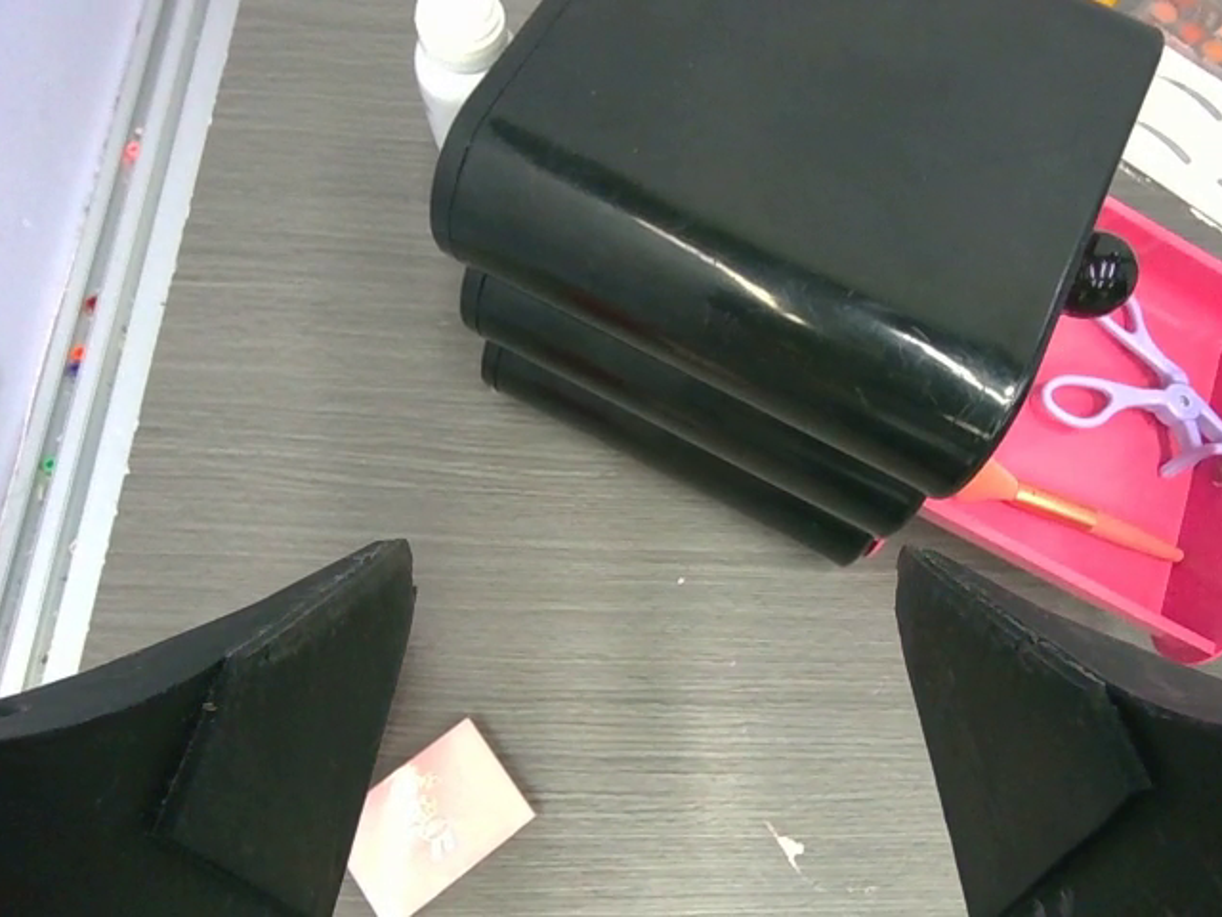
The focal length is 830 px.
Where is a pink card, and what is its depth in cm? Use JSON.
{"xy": [443, 810], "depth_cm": 34.8}
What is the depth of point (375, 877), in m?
0.338
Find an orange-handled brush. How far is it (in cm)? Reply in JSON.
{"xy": [1119, 530], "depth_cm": 35.1}
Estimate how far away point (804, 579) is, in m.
0.400
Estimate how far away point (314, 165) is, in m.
0.451
